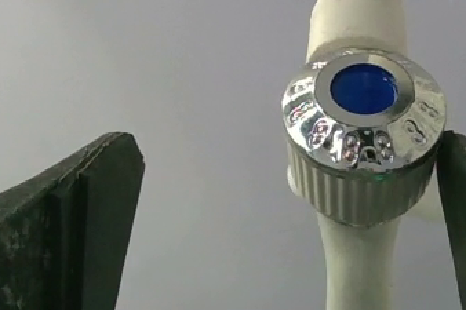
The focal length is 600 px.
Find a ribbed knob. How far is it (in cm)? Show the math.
Location: (363, 104)
Edges: (333, 219), (381, 50)
Size in the image = √((381 - 333)² + (219 - 50)²) = 176 px
Actual size ≈ 4.1 cm
Depth = focal length · actual size / size in the image = 600 · 4.1 / 176 = 14.0 cm
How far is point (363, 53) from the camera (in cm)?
14.4
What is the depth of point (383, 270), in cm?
15.5
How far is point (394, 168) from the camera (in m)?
0.125
